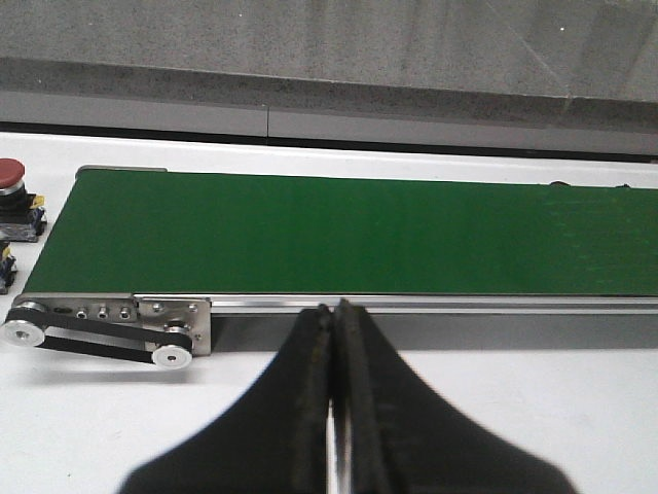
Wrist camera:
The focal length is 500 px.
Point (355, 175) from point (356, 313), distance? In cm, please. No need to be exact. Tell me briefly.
~51 centimetres
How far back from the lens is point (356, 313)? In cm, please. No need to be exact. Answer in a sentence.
It's about 11 centimetres away.
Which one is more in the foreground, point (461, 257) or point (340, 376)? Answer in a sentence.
That would be point (340, 376).
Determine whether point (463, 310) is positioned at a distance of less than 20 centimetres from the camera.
no
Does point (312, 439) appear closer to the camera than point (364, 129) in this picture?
yes
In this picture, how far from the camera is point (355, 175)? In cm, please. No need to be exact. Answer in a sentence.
Point (355, 175) sits about 62 centimetres away.
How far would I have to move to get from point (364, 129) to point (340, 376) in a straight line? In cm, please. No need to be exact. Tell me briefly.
Best guess: 57 centimetres.
